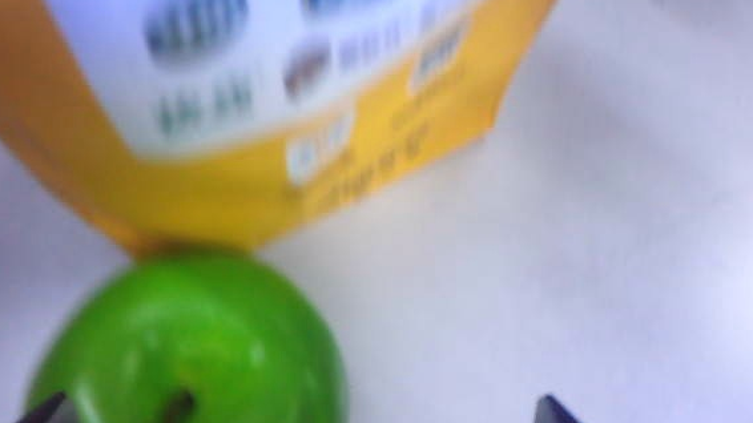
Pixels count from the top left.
lateral correction for the green apple: Left.
end effector to the green apple axial: 3.5 centimeters.
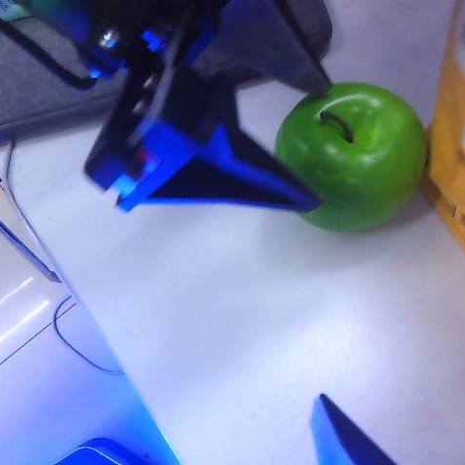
lateral correction for the green apple: Right.
end effector to the green apple axial: 15.6 centimeters.
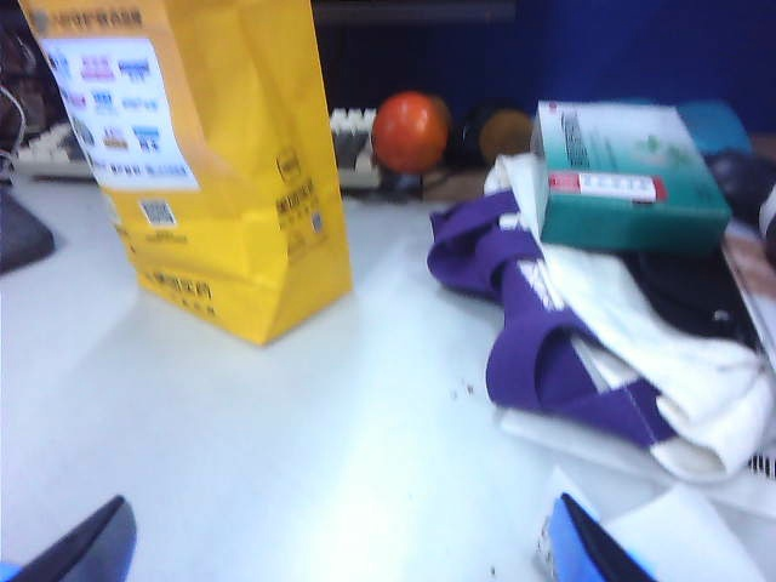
lateral correction for the bag at <195, 100>: Left.
end effector to the bag at <195, 100> axial: 23.5 centimeters.
